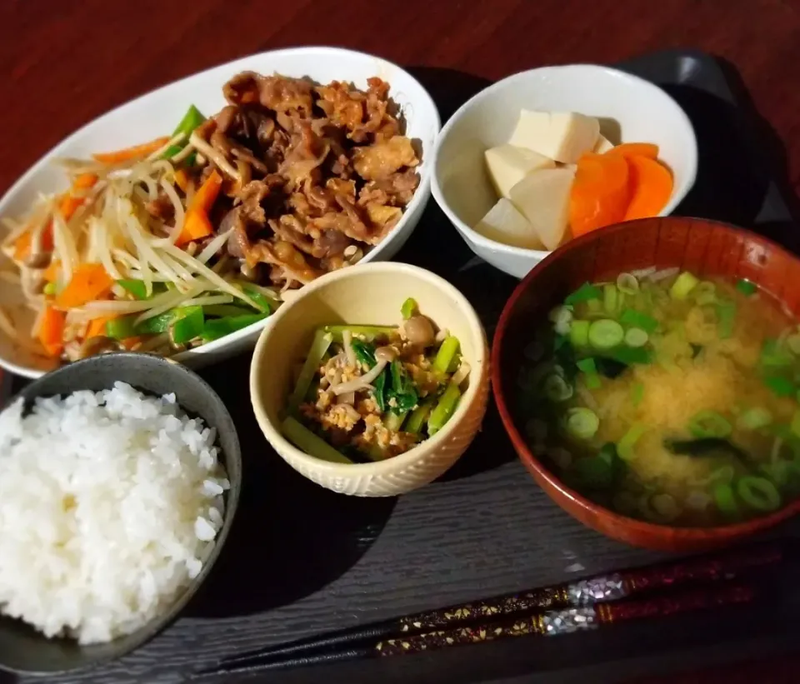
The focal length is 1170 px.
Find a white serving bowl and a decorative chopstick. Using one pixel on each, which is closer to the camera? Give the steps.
White serving bowl: pixel (552, 94), depth ≈ 50.9 cm
Decorative chopstick: pixel (534, 601), depth ≈ 41.9 cm
Depths: 41.9 < 50.9
Answer: decorative chopstick
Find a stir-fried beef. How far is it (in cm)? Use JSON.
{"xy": [306, 172], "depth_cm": 51.1}
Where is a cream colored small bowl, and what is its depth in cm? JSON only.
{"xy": [370, 309], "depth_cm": 47.7}
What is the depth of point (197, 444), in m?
0.454
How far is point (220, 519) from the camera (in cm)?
44.1
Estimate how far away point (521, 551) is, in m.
0.436
